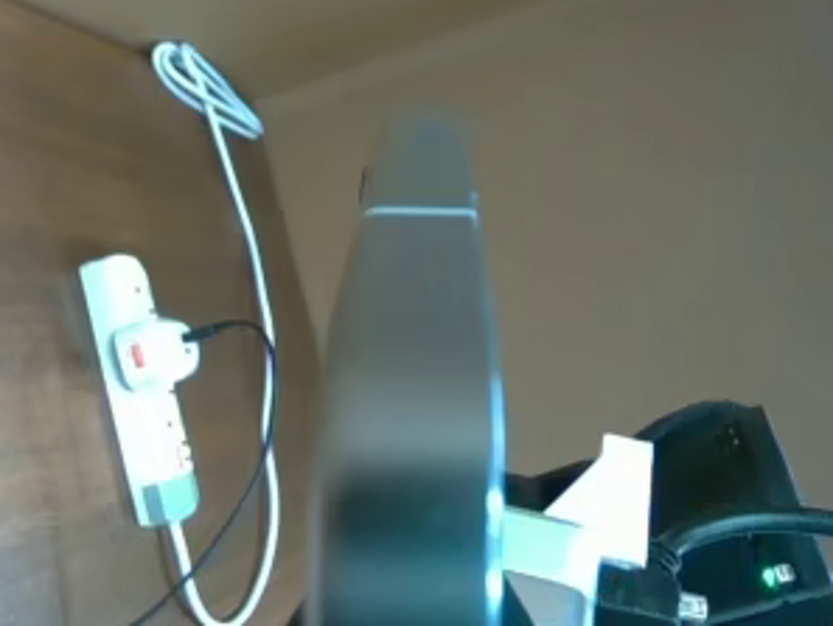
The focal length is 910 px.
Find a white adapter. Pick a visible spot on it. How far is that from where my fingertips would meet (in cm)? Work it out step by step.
Where the fingertips would meet: at (410, 612), depth ~ 9.5 cm
White adapter: at (147, 357), depth ~ 64.8 cm
Forward = object depth - fingertip depth = 64.8 - 9.5 = 55.3 cm
Right of the fingertips ~ -19.3 cm
Down from the fingertips ~ 1.4 cm
Straight-line distance = sqrt(forward**2 + right**2 + down**2) = sqrt(55.3**2 + (-19.3)**2 + 1.4**2) = 58.6 cm
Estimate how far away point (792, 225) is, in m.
0.927
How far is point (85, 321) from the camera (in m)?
0.665
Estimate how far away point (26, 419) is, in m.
0.582
